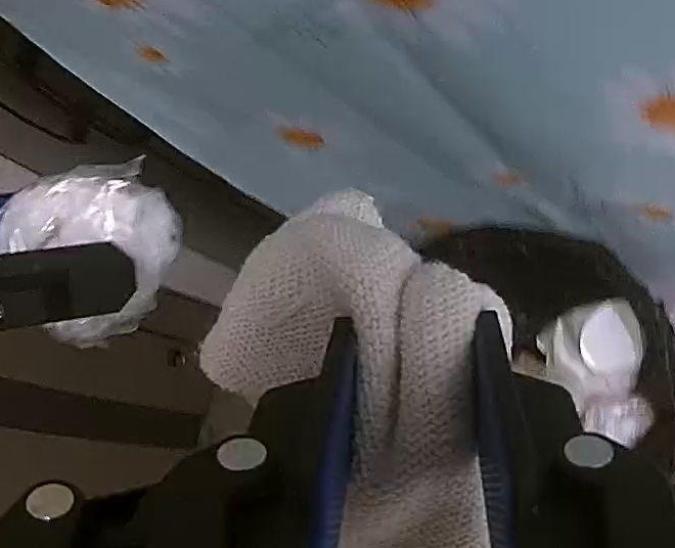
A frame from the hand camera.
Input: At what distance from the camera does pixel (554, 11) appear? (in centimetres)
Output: about 14.3cm
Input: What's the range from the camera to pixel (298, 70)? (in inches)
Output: about 8.9in
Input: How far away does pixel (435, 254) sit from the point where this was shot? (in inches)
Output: about 17.1in
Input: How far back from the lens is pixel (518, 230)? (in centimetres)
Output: about 39.2cm
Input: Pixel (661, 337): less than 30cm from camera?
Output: nope
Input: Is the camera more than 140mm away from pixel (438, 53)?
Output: yep
